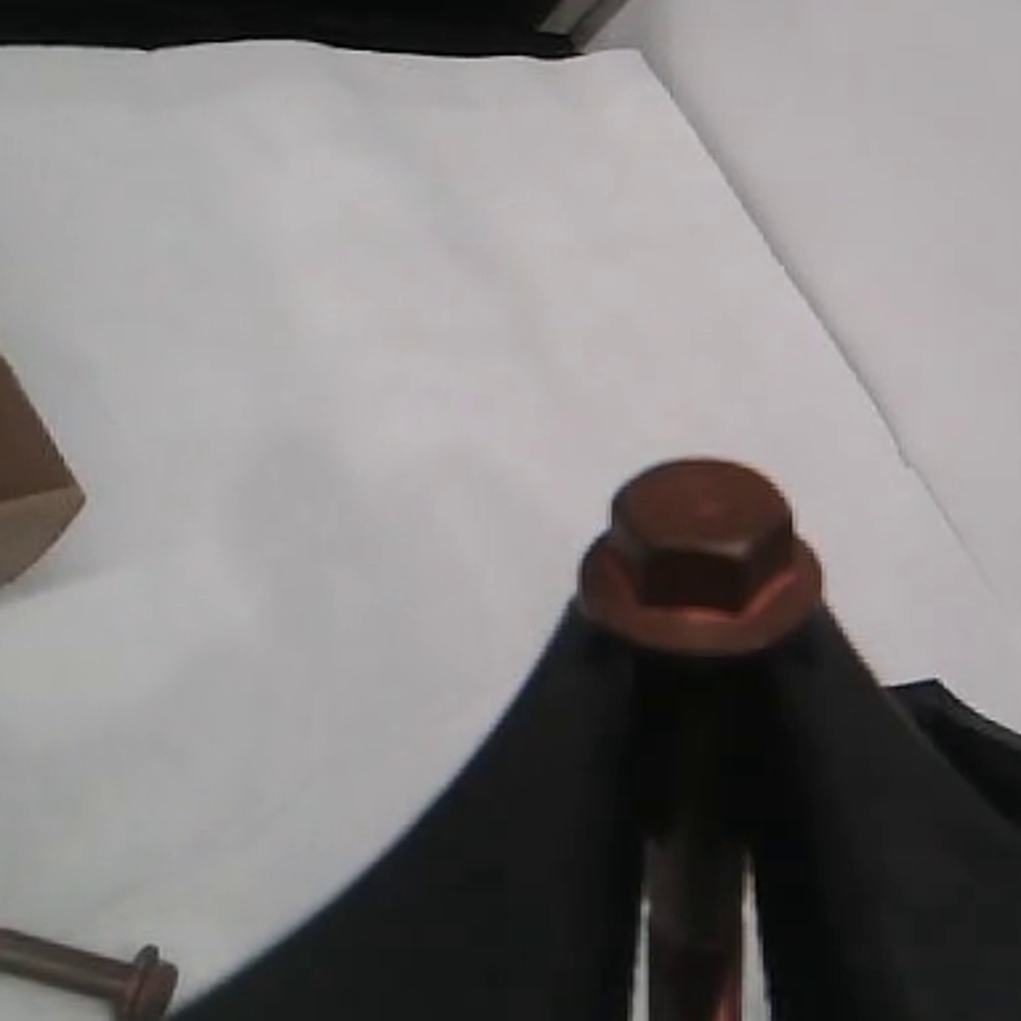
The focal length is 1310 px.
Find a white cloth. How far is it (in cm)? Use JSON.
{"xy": [349, 320], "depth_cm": 52.9}
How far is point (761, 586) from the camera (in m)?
0.103
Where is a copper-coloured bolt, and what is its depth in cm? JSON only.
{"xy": [697, 567], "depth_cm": 10.0}
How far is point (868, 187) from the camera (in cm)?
77.7
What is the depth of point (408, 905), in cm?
7.0
